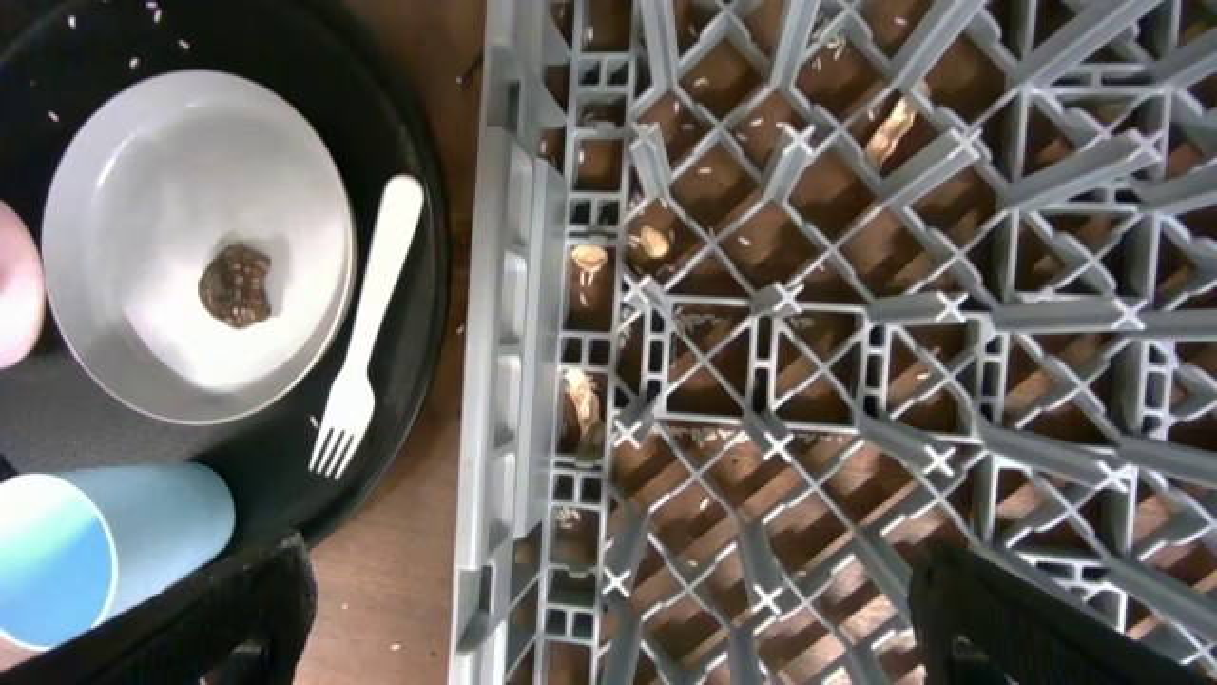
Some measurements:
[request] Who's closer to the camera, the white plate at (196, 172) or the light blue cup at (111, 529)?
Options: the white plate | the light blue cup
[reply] the light blue cup
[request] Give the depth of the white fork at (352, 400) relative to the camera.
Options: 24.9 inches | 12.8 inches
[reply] 12.8 inches
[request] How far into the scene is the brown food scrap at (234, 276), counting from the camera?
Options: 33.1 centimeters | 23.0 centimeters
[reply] 33.1 centimeters
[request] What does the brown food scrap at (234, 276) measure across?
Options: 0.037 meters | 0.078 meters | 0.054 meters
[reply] 0.037 meters
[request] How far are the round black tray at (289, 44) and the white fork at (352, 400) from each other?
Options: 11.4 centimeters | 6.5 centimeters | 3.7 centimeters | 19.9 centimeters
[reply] 19.9 centimeters
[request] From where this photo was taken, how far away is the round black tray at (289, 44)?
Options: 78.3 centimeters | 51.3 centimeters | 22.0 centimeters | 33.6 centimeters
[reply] 33.6 centimeters
